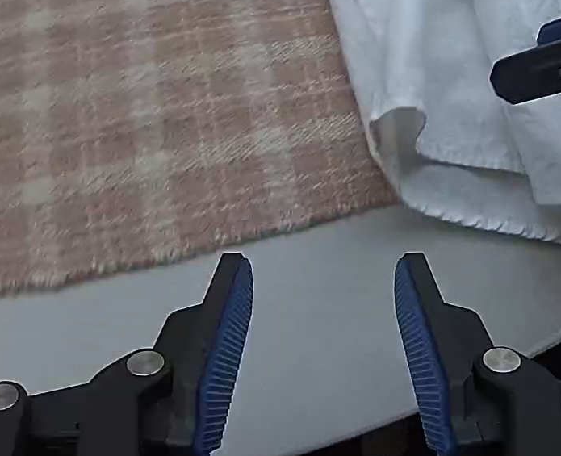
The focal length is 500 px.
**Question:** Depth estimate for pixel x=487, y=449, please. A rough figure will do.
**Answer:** 7cm

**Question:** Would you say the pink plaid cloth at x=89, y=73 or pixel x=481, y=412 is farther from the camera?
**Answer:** the pink plaid cloth at x=89, y=73

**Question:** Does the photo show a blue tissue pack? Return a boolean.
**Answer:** false

